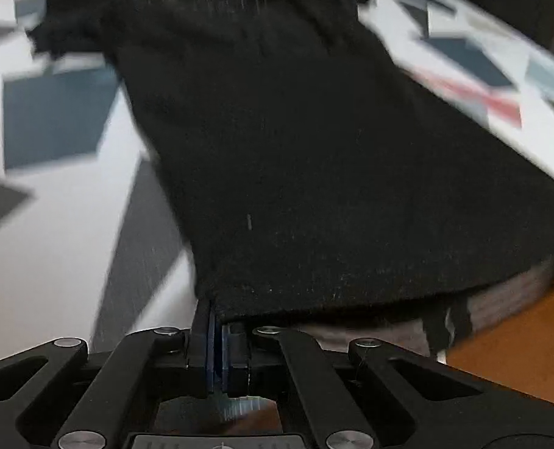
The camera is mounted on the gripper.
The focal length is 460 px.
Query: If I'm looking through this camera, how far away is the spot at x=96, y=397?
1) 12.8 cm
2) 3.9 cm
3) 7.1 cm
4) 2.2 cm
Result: 3
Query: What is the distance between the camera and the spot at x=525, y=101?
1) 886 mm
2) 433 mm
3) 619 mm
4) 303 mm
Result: 2
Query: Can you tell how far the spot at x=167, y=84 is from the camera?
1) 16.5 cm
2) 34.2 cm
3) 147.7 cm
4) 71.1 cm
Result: 2
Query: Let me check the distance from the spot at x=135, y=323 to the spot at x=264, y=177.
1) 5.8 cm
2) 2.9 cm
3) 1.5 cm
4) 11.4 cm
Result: 4
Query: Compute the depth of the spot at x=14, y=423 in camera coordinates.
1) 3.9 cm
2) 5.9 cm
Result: 2
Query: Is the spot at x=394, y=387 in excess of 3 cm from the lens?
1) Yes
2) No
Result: 1
